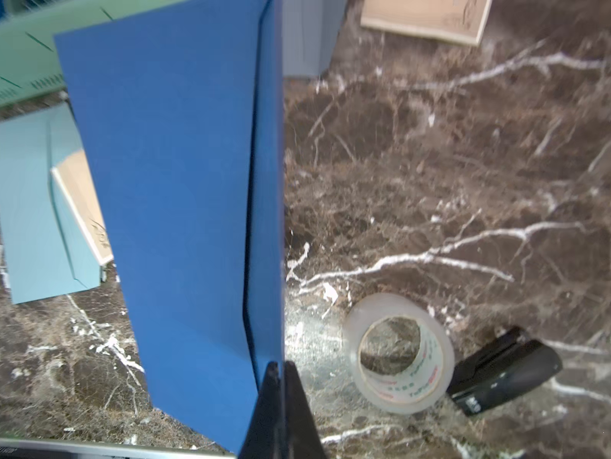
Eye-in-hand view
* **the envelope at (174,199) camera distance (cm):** 10
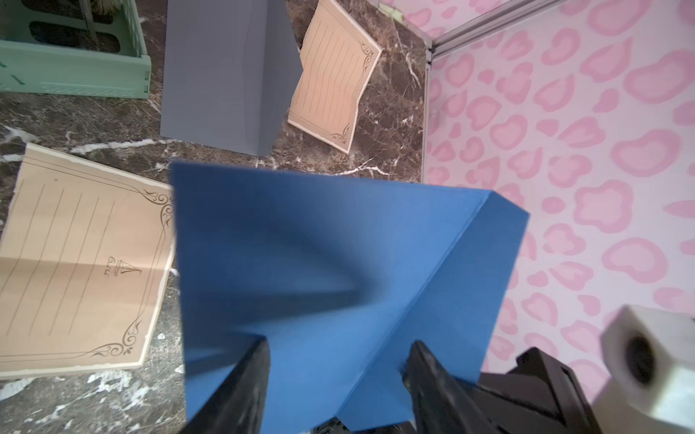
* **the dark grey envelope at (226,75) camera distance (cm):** 30
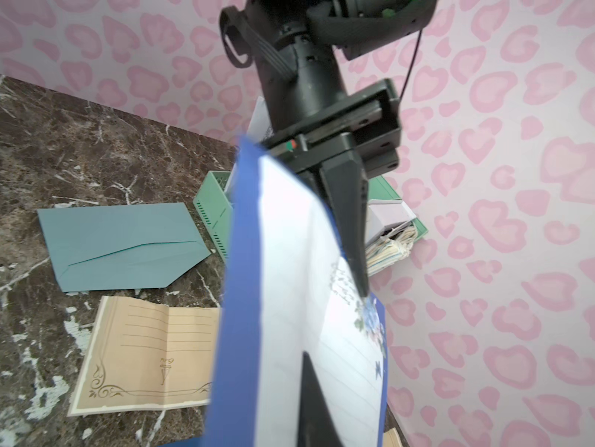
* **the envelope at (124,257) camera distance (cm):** 38
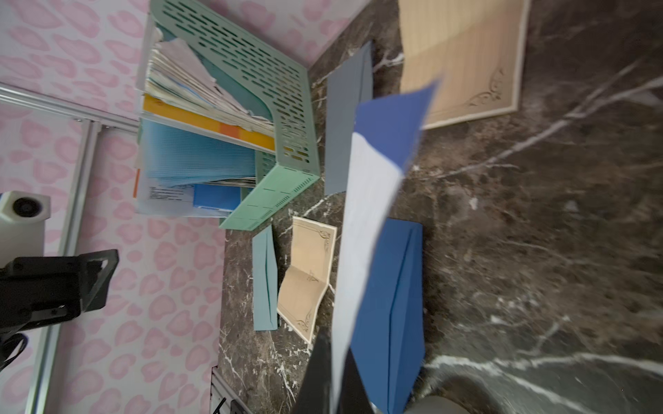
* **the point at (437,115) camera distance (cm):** 27
